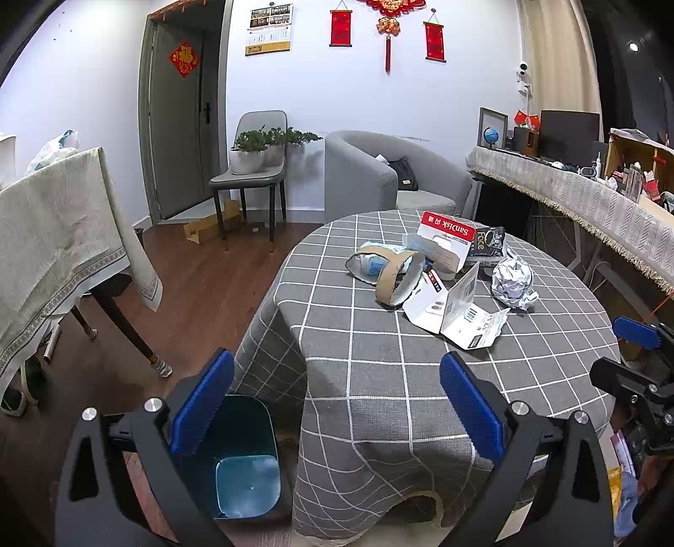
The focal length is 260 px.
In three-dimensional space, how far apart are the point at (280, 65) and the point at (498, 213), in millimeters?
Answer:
about 1741 millimeters
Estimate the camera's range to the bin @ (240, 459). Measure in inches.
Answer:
about 19.5 inches
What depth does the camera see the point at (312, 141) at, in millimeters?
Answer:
about 1535 millimeters
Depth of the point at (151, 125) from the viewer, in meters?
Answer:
about 1.515 meters
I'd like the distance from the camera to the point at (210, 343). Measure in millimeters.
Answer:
about 853 millimeters
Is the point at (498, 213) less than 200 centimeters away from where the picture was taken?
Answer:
yes
